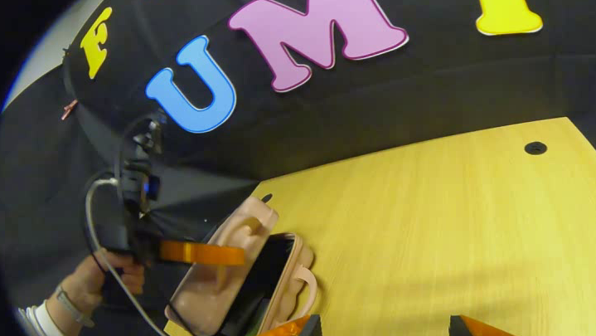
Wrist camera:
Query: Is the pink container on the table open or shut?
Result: open
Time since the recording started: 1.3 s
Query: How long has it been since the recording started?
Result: 1.3 s
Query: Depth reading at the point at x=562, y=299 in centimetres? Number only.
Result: 16.4
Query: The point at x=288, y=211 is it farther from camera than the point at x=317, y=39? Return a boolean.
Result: True
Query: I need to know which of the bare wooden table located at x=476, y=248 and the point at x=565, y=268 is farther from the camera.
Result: bare wooden table located at x=476, y=248
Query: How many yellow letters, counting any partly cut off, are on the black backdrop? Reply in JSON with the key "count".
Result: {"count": 2}
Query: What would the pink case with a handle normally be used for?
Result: storing and carrying things
